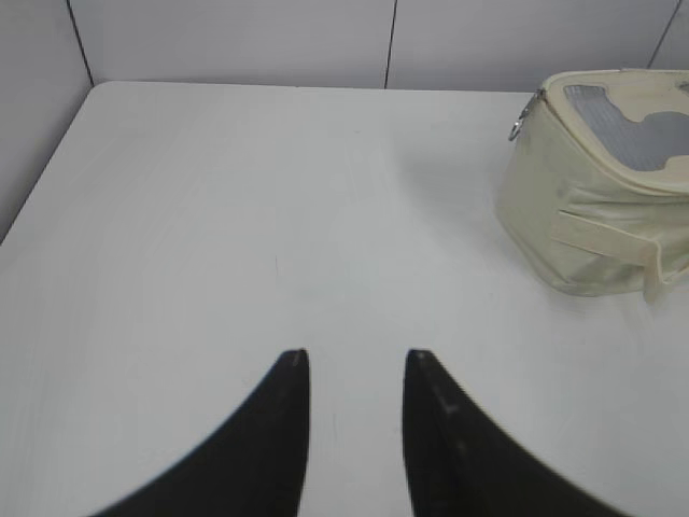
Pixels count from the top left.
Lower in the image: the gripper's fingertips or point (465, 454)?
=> Point (465, 454)
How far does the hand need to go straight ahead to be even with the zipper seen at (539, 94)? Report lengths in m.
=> 0.37 m
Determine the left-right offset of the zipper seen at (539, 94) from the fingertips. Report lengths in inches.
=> Right 6 in
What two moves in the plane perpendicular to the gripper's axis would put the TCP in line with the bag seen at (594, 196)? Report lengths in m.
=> Right 0.18 m; down 0.04 m
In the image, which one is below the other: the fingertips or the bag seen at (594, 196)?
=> The fingertips
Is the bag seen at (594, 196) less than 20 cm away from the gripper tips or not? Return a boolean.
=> False
